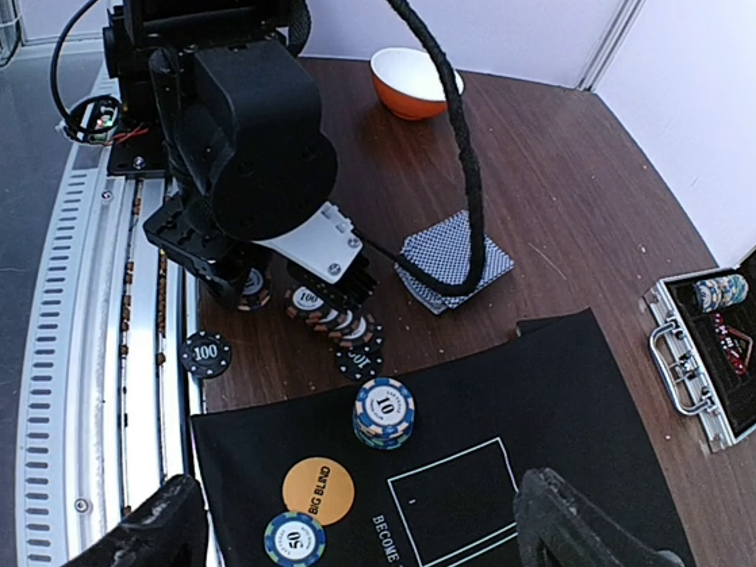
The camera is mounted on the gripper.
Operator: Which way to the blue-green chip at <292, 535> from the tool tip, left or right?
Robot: left
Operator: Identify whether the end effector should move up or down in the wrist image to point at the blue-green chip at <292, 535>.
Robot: down
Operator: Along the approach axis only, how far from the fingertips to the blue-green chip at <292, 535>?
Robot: 103 millimeters
